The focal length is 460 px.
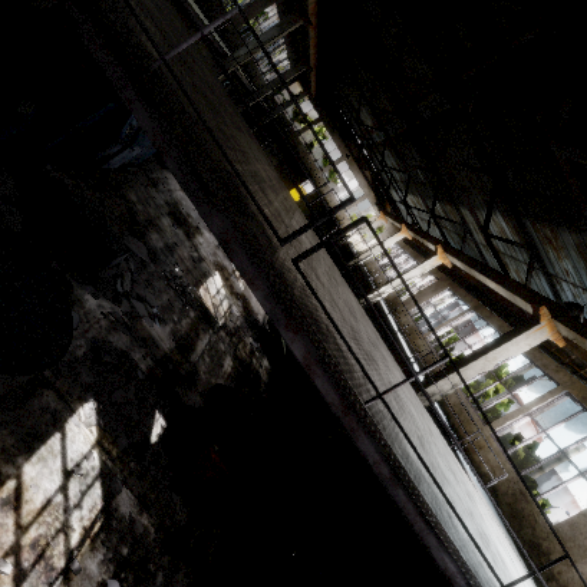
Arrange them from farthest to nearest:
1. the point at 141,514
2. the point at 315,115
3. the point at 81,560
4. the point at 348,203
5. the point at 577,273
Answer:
1. the point at 315,115
2. the point at 577,273
3. the point at 141,514
4. the point at 81,560
5. the point at 348,203

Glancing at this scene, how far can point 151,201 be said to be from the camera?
45.4 feet

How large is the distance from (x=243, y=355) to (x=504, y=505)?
7889 mm

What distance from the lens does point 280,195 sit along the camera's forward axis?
19.4ft

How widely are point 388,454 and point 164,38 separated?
4.04m

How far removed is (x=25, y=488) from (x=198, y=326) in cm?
673

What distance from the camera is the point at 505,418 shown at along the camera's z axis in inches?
550

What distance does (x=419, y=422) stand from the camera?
20.0ft

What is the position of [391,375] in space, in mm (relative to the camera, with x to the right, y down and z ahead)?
(1312, 1065, 6118)

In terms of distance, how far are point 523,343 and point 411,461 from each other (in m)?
9.40

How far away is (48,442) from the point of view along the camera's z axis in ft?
20.1

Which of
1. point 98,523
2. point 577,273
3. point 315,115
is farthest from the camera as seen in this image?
point 315,115

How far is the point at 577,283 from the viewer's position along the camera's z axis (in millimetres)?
13248

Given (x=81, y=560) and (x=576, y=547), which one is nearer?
(x=81, y=560)

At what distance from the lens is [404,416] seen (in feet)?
16.0

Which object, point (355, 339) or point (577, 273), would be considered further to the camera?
point (577, 273)

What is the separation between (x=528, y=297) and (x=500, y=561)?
354 inches

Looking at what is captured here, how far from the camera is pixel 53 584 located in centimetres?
526

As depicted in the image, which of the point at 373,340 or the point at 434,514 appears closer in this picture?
the point at 434,514

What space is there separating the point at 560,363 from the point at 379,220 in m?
26.6

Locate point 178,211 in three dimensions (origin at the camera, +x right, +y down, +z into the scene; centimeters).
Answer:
(-383, -281, 1562)

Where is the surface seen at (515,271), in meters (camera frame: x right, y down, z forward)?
(9.25, -0.93, 18.45)

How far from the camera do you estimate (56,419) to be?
6.42 metres
